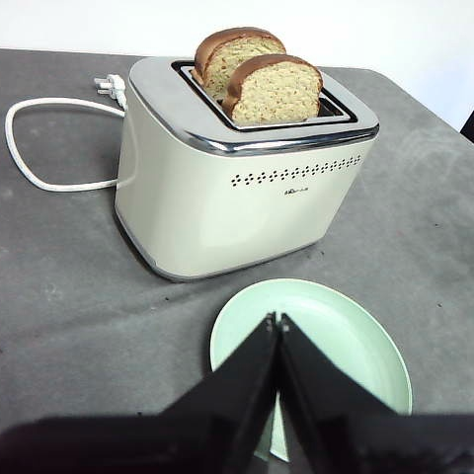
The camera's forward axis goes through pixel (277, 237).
### In m, how far is the bread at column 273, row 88 from the fingertips along x, y and z, given camera axes x right, y up, z forward? Positive values mean it lies in that axis's positive direction from the fingertips.
-0.004, 0.160, 0.269

### Relative to the camera, where is the toaster? Axes are x right, y up, z forward; units are m.
-0.051, 0.035, 0.385

